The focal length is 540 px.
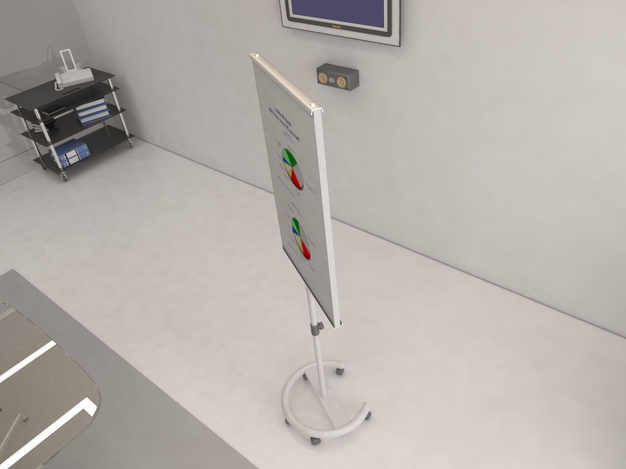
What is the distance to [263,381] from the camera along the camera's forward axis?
3506 millimetres

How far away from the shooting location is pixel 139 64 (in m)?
5.62

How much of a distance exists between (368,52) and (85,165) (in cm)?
383

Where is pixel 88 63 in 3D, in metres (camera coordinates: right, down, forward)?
(-2.56, -1.96, 6.19)

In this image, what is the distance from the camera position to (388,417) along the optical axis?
3.22m

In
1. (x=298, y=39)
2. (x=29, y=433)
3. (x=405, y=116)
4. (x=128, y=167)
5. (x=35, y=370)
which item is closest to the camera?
(x=29, y=433)

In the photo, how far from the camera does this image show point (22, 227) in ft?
17.1

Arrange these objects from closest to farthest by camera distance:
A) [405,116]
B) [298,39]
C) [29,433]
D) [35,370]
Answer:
[29,433]
[35,370]
[405,116]
[298,39]

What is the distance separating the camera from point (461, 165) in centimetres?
365

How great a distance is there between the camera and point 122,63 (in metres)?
5.83

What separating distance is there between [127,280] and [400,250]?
2.25 metres

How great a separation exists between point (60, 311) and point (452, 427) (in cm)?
301

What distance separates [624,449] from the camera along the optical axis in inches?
115

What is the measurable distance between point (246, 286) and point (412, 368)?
4.82ft

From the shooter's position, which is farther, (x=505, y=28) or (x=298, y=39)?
(x=298, y=39)

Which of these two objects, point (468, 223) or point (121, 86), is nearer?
point (468, 223)

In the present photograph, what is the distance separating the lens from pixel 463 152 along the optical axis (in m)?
3.59

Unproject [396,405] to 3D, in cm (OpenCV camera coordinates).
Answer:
(50, 103, 328)

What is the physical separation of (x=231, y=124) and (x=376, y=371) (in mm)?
2783

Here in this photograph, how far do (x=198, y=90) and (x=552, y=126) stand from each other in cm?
332

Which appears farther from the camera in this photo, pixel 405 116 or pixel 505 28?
pixel 405 116

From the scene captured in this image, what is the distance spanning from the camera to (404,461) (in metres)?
2.99

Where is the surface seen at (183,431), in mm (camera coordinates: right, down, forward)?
(-779, 1188, 3266)
